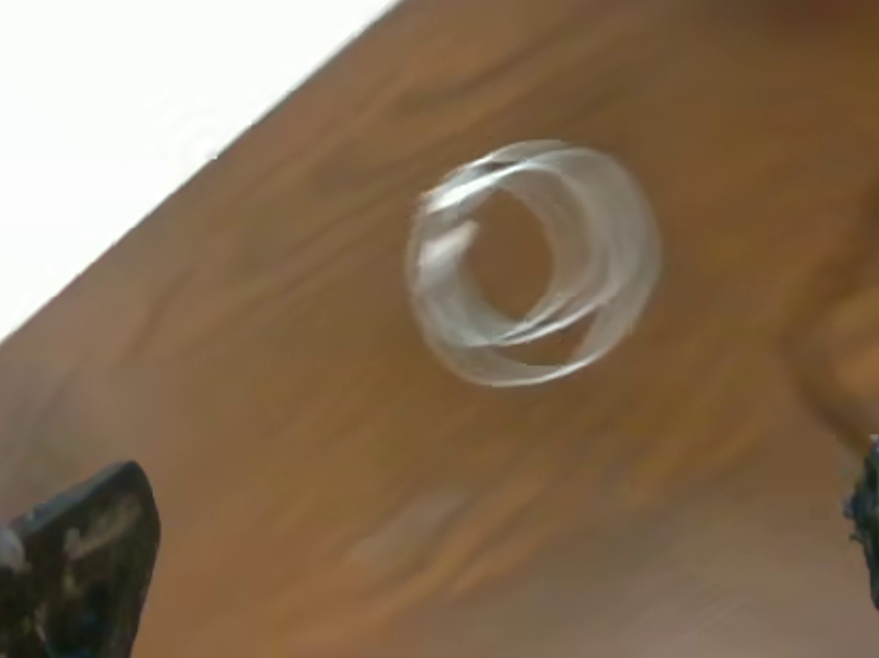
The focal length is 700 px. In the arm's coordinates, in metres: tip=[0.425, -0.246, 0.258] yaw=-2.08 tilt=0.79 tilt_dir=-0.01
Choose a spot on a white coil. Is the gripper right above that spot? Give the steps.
White coil: pixel (531, 265)
Spot straight below the gripper: (733, 468)
Error right in the image ~ -0.099 m
Error up in the image ~ 0.107 m
Image right, in the arm's axes = (cos(yaw), sin(yaw)) = (cos(-2.08), sin(-2.08)) = (-0.487, -0.873)
Image up, in the arm's axes = (-sin(yaw), cos(yaw)) = (0.873, -0.487)
Move = error right * image right + error up * image up = -0.099 * (-0.487, -0.873) + 0.107 * (0.873, -0.487) = (0.142, 0.034) m
Goal = tip + move = (0.425, -0.246) + (0.142, 0.034) = (0.567, -0.212) m
Length of the move = sqrt(0.142**2 + 0.034**2) = 0.146 m
Lined up (within 0.02 m)? 0.146 >= 0.02, so no
